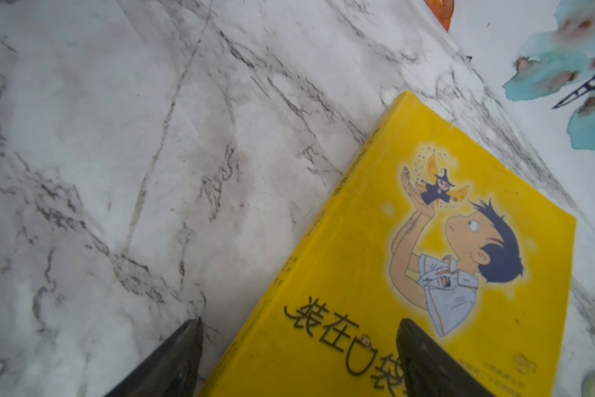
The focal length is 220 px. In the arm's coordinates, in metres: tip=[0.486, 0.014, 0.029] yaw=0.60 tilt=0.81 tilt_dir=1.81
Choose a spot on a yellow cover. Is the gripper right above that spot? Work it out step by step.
Yellow cover: pixel (370, 241)
Where the gripper would land: (293, 325)
Gap right in the image ≈ 0.040 m
Gap up in the image ≈ 0.036 m
Image right, in the arm's axes = (cos(yaw), sin(yaw)) = (cos(0.60), sin(0.60)) = (0.825, 0.565)
Image up, in the arm's axes = (-sin(yaw), cos(yaw)) = (-0.565, 0.825)
Move = gap right × image right + gap up × image up = 0.040 × (0.825, 0.565) + 0.036 × (-0.565, 0.825) = (0.013, 0.052) m
Goal = tip + move = (0.486, 0.014) + (0.013, 0.052) = (0.499, 0.066) m
Length of the move = √(0.013² + 0.052²) = 0.054 m
Lined up (within 0.02 m)? 0.054 ≥ 0.02, so no
